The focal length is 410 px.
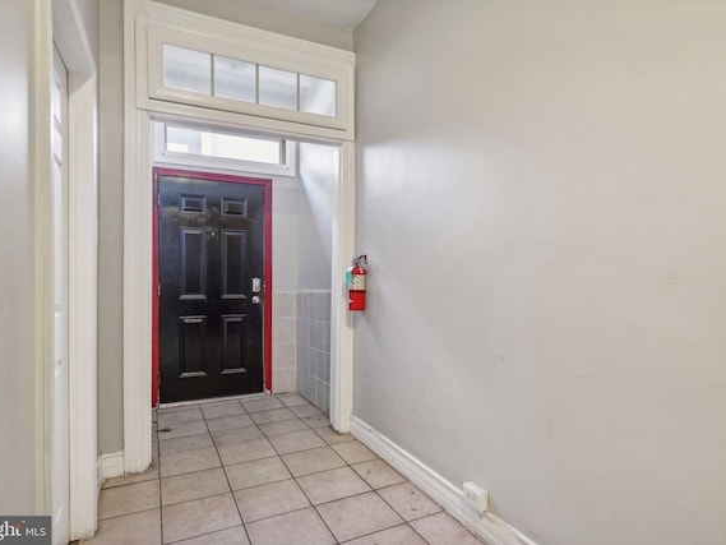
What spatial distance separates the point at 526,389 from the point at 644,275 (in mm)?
592

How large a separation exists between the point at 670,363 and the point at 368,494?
60.0 inches

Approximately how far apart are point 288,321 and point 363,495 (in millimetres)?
2110

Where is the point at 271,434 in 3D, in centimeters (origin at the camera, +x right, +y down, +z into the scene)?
(-63, 112, 286)

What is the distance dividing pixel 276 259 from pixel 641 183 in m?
3.18

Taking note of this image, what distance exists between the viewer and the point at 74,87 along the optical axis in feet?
5.96

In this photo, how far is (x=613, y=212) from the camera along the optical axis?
4.03ft

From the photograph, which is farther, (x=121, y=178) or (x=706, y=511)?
(x=121, y=178)

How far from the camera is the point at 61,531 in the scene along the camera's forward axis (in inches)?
63.5

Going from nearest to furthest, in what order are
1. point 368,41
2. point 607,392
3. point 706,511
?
point 706,511 < point 607,392 < point 368,41

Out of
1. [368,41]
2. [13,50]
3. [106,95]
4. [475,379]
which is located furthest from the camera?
[368,41]

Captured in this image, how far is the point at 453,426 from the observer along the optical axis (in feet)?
6.17

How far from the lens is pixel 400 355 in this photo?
7.60 feet

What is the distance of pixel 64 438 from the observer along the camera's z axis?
1652 millimetres

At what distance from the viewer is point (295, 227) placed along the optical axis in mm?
3963

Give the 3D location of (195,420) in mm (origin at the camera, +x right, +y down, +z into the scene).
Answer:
(-1272, 1128, 3156)

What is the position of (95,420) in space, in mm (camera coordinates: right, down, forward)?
(-1183, 654, 1840)

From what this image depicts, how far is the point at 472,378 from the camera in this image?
5.80ft

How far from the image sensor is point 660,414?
3.66 feet

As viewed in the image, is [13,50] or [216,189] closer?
[13,50]

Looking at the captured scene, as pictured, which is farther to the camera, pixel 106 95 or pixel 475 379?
pixel 106 95

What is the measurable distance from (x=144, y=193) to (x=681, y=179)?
7.81 feet

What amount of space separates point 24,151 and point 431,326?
1653 millimetres
